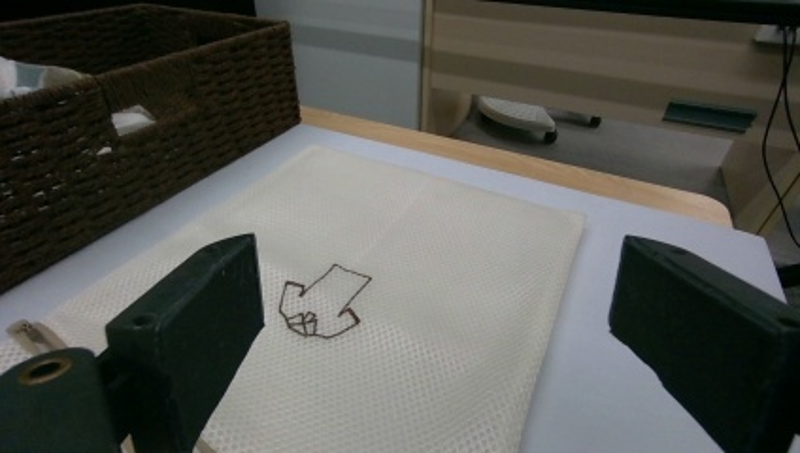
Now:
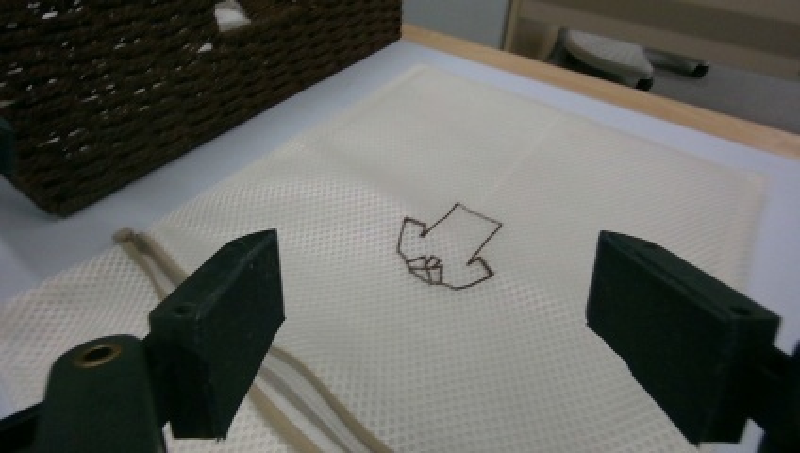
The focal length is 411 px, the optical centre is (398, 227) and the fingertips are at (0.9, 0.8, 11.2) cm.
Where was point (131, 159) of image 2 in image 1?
[30, 255]
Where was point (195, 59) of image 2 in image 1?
[94, 161]
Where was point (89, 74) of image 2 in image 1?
out of view
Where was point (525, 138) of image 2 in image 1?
[399, 202]
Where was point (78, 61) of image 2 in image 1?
out of view
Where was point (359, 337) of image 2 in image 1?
[237, 390]
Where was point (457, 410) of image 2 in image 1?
[317, 441]
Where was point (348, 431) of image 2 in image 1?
out of view
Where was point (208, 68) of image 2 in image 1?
[108, 168]
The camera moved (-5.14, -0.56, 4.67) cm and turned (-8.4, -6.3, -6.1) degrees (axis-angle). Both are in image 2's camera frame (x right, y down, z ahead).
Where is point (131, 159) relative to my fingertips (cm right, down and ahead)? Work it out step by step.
Match in image 1: (30, 255)
Lens distortion: small
Without the rotation = (30, 255) rotated by (8.4, 6.3, 6.1) degrees = (104, 161)
Parallax in x = 104 − 131 = -27 px
Pixels from centre = 104 − 398 = -294 px
Depth = (focal length × move right − pixels from centre × move ahead) / parallax = (411 × (-5.14) − (-294) × 4.67) / (-27) = (-2112.54 − (-1372.98)) / (-27) = -739.56 / (-27) = 27.4 cm
Right of the camera ≈ -18.0 cm
Down from the camera ≈ -4.6 cm
Offset = (right, down, depth) − fingertips = (-18.0, -4.6, 27.4) − (0.9, 0.8, 11.2) = (-18.9, -5.4, 16.2) cm
Would closing now pinch that exact spot? no
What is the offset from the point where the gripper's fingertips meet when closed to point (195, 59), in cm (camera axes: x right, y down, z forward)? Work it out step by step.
Match in image 1: (94, 161)
Lens distortion: small
Without the rotation = (94, 161) rotated by (8.4, 6.3, 6.1) degrees = (160, 75)
Parallax in x = 160 − 195 = -35 px
Pixels from centre = 160 − 398 = -238 px
Depth = (focal length × move right − pixels from centre × move ahead) / parallax = (411 × (-5.14) − (-238) × 4.67) / (-35) = (-2112.54 − (-1111.46)) / (-35) = -1001.08 / (-35) = 28.6 cm
Right of the camera ≈ -14.3 cm
Down from the camera ≈ -11.8 cm
Offset = (right, down, depth) − fingertips = (-14.3, -11.8, 28.6) − (0.9, 0.8, 11.2) = (-15.2, -12.6, 17.4) cm
Would closing now pinch that exact spot? no
